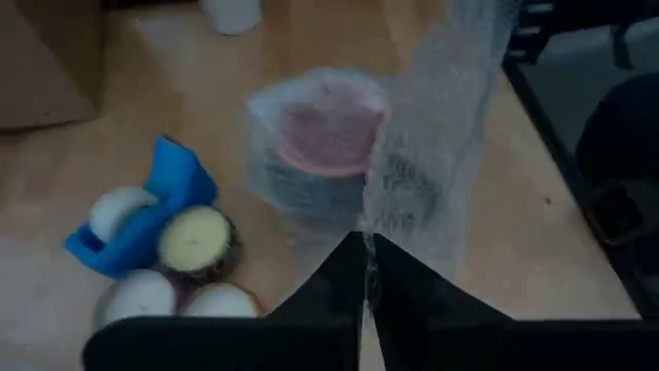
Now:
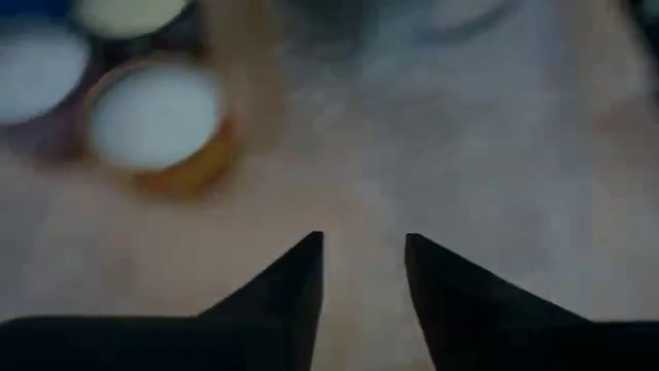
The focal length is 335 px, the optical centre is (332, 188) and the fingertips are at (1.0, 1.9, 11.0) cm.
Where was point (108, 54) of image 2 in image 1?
[185, 281]
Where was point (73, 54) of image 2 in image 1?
[164, 289]
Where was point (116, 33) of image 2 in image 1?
[189, 268]
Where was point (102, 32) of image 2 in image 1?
[182, 267]
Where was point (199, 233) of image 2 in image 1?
out of view
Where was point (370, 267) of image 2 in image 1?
out of view
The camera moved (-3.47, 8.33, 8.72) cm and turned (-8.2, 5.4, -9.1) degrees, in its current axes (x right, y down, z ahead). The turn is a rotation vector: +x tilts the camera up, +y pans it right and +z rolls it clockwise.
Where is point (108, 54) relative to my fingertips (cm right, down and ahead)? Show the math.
Same point in image 1: (185, 281)
Lens distortion: small
Without the rotation = (185, 281) rotated by (8.2, -5.4, 9.1) degrees = (140, 207)
Shift in y = 207 - 54 = 153 px
Pixels from centre = 207 - 188 = 19 px
Depth = (focal length * move down - pixels from centre * move ahead) / shift = (335 * 8.33 - 19 * 8.72) / 153 = (2790.55 - 165.68) / 153 = 2624.87 / 153 = 17.2 cm
Right of the camera: about -11.7 cm
Down from the camera: about -7.0 cm
Offset = (right, down, depth) - fingertips = (-11.7, -7.0, 17.2) - (1.0, 1.9, 11.0) = (-12.7, -8.9, 6.2) cm
Would closing now pinch that exact spot? no
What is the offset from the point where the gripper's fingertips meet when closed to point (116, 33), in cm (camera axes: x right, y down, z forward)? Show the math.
Same point in image 1: (189, 268)
Lens distortion: small
Without the rotation = (189, 268) rotated by (8.2, -5.4, 9.1) degrees = (146, 195)
Shift in y = 195 - 33 = 162 px
Pixels from centre = 195 - 188 = 7 px
Depth = (focal length * move down - pixels from centre * move ahead) / shift = (335 * 8.33 - 7 * 8.72) / 162 = (2790.55 - 61.04) / 162 = 2729.51 / 162 = 16.8 cm
Right of the camera = (x - centre x) * depth / focal length = (116 - 332) * 16.8 / 335 = -10.8 cm
Down from the camera = (y - centre y) * depth / focal length = (33 - 188) * 16.8 / 335 = -7.8 cm
Offset = (right, down, depth) - fingertips = (-10.8, -7.8, 16.8) - (1.0, 1.9, 11.0) = (-11.8, -9.7, 5.8) cm
Would closing now pinch that exact spot? no
